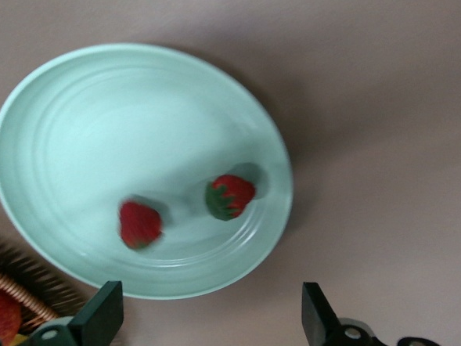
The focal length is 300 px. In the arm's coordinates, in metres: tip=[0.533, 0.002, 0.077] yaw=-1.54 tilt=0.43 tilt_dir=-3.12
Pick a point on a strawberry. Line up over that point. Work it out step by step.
Strawberry: pixel (228, 193)
Going straight down, the gripper lands at: (219, 199)
Gap right in the picture ≈ 0.008 m
Gap up in the picture ≈ 0.024 m
Picture right, in the arm's axes = (cos(yaw), sin(yaw)) = (cos(-1.54), sin(-1.54)) = (0.031, -1.000)
Picture up, in the arm's axes = (-sin(yaw), cos(yaw)) = (1.000, 0.031)
Move = gap right × picture right + gap up × picture up = 0.008 × (0.031, -1.000) + 0.024 × (1.000, 0.031) = (0.024, -0.007) m
New position = tip + move = (0.533, 0.002) + (0.024, -0.007) = (0.557, -0.005) m
Length of the move = √(0.024² + (-0.007)²) = 0.025 m
Lined up before moving (within 0.02 m)? 0.025 ≥ 0.02, so no
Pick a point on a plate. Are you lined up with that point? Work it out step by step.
Plate: pixel (113, 123)
Going straight down, the gripper lands at: (219, 199)
Gap right in the picture ≈ -0.070 m
Gap up in the picture ≈ 0.065 m
Picture right, in the arm's axes = (cos(yaw), sin(yaw)) = (cos(-1.54), sin(-1.54)) = (0.031, -1.000)
Picture up, in the arm's axes = (-sin(yaw), cos(yaw)) = (1.000, 0.031)
Move = gap right × picture right + gap up × picture up = -0.070 × (0.031, -1.000) + 0.065 × (1.000, 0.031) = (0.063, 0.072) m
New position = tip + move = (0.533, 0.002) + (0.063, 0.072) = (0.596, 0.074) m
Length of the move = √(0.063² + 0.072²) = 0.096 m
Lined up (within 0.02 m)? 0.096 ≥ 0.02, so no
